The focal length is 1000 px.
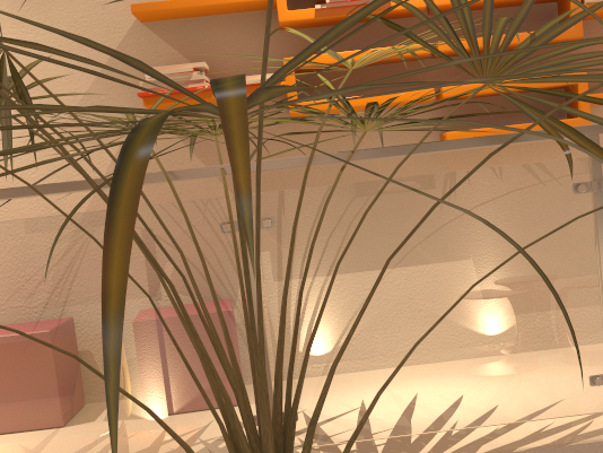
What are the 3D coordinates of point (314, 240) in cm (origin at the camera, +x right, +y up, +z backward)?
(3, -3, -246)

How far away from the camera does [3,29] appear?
421 centimetres

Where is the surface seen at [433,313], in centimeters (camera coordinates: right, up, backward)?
(37, -25, -282)

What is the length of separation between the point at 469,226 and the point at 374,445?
0.76 meters

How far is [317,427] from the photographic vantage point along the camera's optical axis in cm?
284

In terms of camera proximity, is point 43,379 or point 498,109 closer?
point 43,379

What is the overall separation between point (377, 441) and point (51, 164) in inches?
76.4

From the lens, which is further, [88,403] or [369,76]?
[369,76]

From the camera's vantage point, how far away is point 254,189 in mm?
4235

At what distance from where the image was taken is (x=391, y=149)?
2823 millimetres

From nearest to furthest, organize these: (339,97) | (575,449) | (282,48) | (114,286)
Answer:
(114,286) → (575,449) → (339,97) → (282,48)

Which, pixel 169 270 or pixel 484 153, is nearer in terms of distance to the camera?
pixel 169 270

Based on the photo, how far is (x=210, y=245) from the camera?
2.81 meters

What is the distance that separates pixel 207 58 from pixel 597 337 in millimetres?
2121

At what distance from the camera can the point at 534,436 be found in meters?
2.93

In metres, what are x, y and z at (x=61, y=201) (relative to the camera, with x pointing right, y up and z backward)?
(-1.00, 0.10, -4.24)

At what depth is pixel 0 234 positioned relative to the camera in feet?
9.24

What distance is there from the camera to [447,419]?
9.28 ft

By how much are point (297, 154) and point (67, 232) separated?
1.58 meters

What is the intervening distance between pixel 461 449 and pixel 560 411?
0.31m

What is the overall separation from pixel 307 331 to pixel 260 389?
0.88m

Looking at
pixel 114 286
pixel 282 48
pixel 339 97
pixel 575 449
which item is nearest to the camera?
pixel 114 286

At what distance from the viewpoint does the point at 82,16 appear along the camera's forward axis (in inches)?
166
